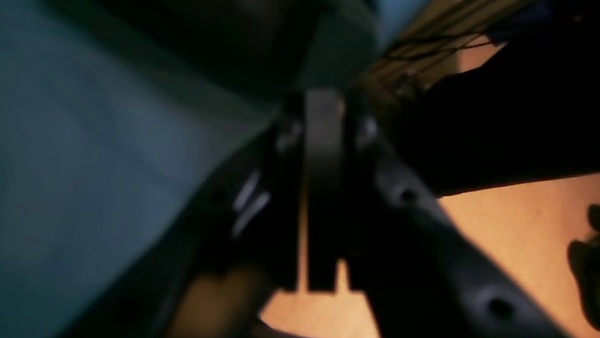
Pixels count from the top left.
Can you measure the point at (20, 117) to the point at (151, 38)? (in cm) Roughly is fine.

7 cm

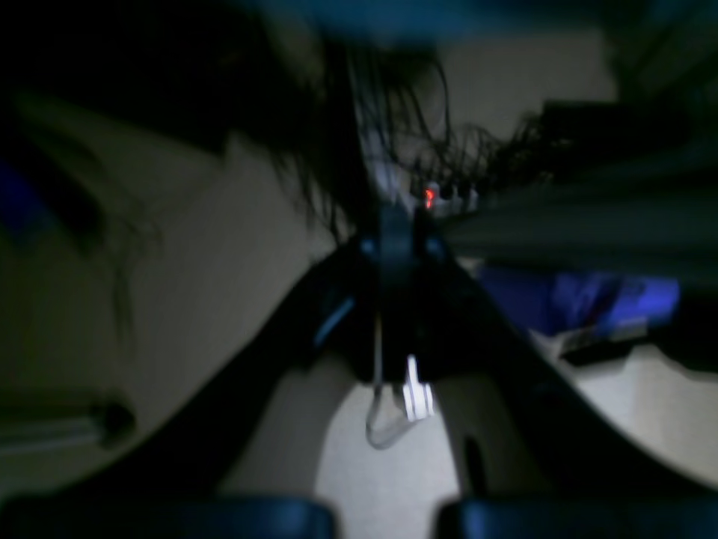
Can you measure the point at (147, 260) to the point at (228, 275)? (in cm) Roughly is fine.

15 cm

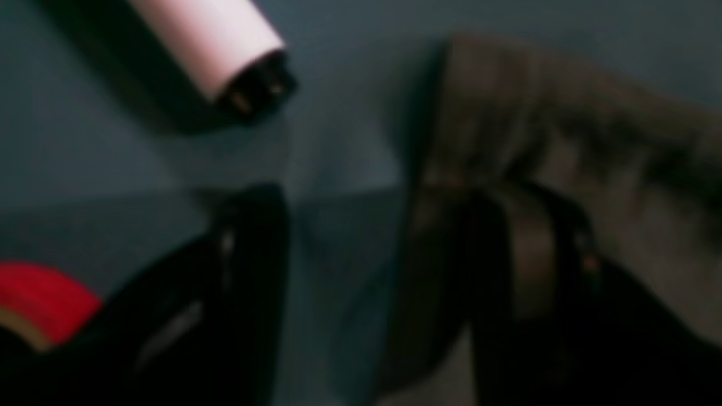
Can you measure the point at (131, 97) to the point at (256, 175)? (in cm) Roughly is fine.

3 cm

